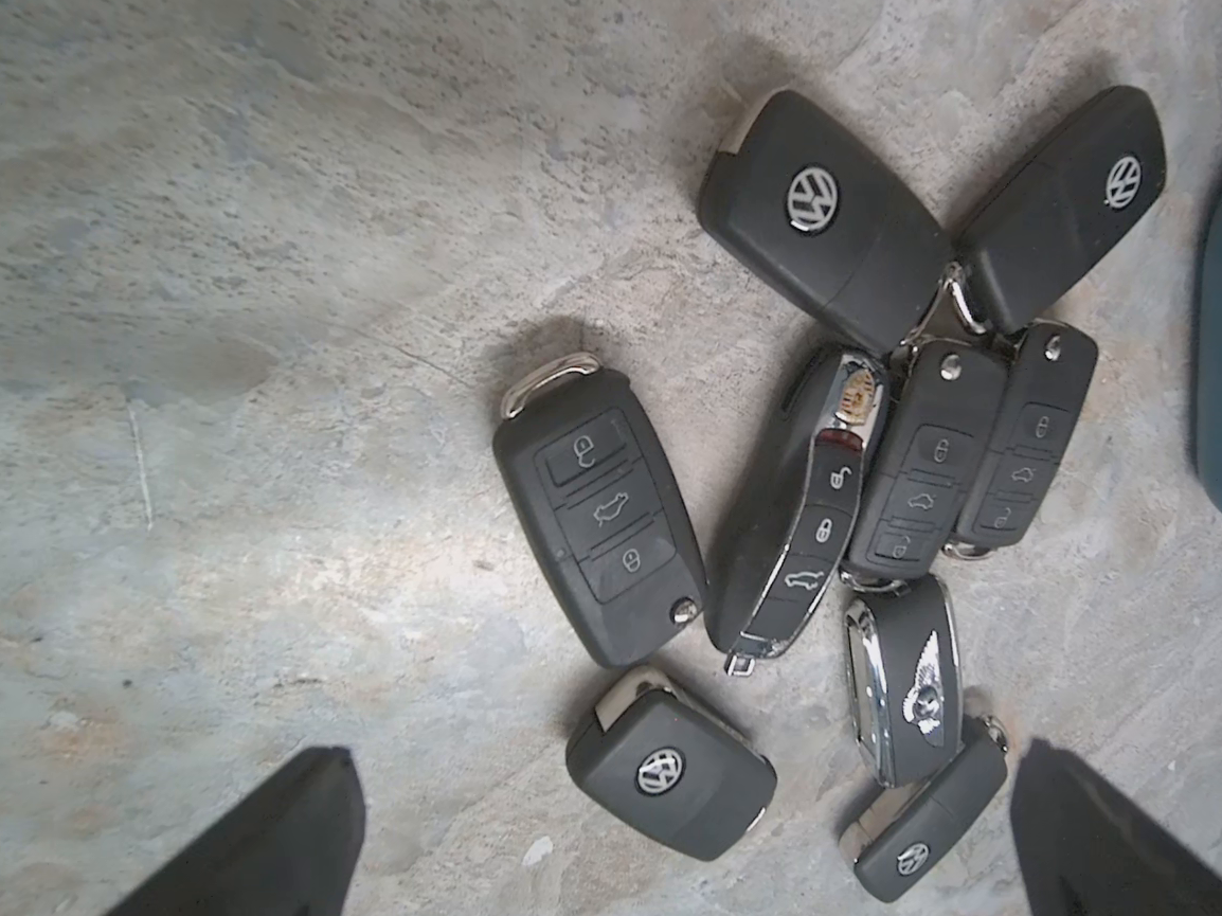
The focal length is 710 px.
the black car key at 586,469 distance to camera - 14.6 centimetres
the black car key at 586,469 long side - 6.7 centimetres
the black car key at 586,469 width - 3.2 centimetres
